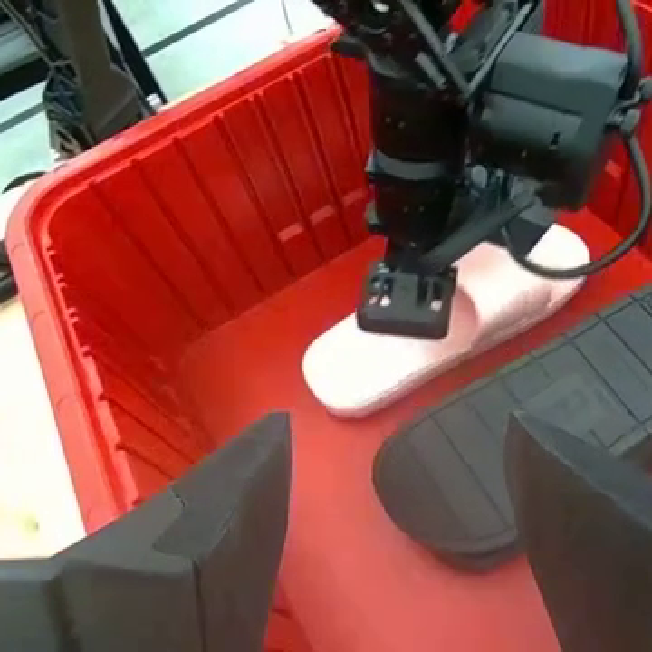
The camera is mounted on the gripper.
Input: Please indicate whether the black slide at (573, 392) is to the left or right of the robot's gripper in the image.
Output: right
Input: Horizontally in the photo, is the path from the black slide at (573, 392) to the pink slide at (392, 373) to the right or to the left?
Output: left
Input: Moving 0.4 m along the pointing direction, do the gripper's fingertips undershoot the black slide at (573, 392)?
Output: no
